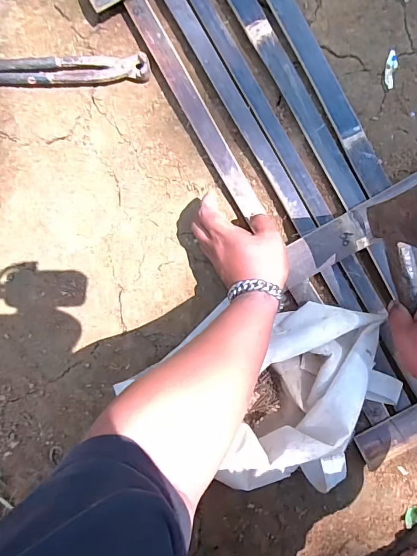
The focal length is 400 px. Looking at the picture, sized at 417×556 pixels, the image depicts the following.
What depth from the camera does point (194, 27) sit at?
519 millimetres

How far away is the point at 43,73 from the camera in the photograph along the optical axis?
21.45 inches

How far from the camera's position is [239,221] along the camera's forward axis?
20.73 inches

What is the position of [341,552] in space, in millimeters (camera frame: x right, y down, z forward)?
(186, 381, 513)

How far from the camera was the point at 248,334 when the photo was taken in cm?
35.8

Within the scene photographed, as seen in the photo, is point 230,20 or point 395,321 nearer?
point 395,321

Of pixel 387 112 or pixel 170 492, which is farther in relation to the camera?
pixel 387 112

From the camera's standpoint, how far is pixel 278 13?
50.6cm

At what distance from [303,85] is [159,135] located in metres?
0.197

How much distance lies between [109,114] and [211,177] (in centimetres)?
15.4

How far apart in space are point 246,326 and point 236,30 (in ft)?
1.321

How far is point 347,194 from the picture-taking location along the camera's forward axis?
0.500m

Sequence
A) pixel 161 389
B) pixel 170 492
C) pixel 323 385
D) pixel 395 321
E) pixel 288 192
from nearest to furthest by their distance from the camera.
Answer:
1. pixel 170 492
2. pixel 161 389
3. pixel 395 321
4. pixel 323 385
5. pixel 288 192

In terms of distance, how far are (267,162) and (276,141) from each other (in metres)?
0.028

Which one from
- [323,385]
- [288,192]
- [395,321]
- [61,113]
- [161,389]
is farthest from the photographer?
[61,113]

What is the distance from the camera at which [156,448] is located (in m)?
0.266

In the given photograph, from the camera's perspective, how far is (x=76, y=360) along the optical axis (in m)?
0.555

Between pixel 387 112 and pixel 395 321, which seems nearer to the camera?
pixel 395 321

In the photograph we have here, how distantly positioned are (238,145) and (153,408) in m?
0.380

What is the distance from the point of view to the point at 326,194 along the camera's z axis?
0.517 meters

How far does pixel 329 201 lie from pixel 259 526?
453 millimetres

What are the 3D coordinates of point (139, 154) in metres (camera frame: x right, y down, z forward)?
(-0.085, -0.161, 0.546)

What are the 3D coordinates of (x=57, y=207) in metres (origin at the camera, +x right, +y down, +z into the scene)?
(-0.192, -0.091, 0.553)
